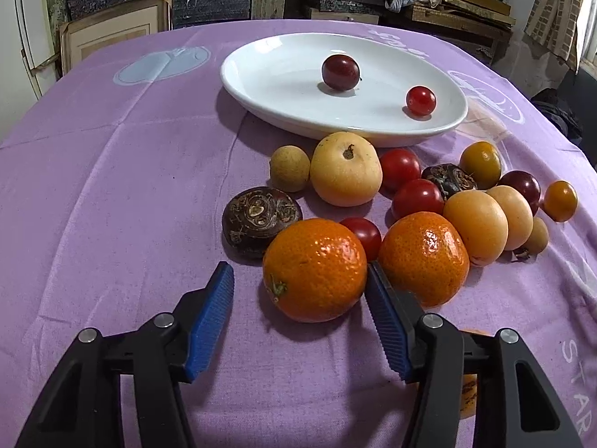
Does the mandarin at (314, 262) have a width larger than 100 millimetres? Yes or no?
No.
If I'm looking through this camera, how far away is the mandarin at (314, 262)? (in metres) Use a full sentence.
The camera sees the mandarin at (314, 262) at a depth of 0.100 metres.
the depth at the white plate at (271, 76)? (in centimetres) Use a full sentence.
Measured from the camera, the white plate at (271, 76) is 28.8 centimetres away.
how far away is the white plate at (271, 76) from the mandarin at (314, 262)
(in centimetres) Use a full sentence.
Measured in 3D, the distance from the mandarin at (314, 262) to the white plate at (271, 76) is 24.9 centimetres.
